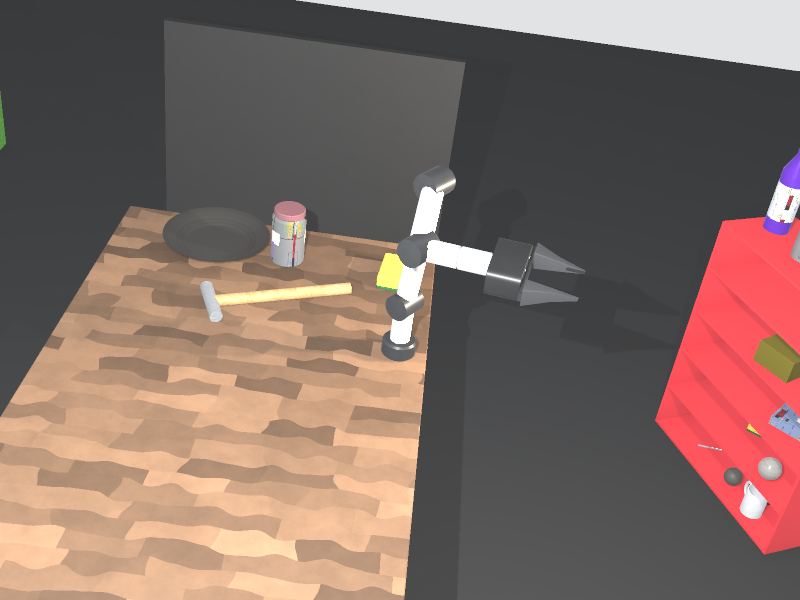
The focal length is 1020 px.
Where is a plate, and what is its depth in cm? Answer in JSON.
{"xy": [216, 234], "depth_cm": 231.0}
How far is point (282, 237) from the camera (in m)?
2.190
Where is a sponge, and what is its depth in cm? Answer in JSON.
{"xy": [389, 273], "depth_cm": 220.8}
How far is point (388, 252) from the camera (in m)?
2.340
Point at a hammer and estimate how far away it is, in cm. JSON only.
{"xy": [265, 296], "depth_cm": 210.4}
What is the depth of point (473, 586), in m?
2.749
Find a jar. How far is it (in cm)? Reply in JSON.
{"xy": [288, 234], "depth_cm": 218.4}
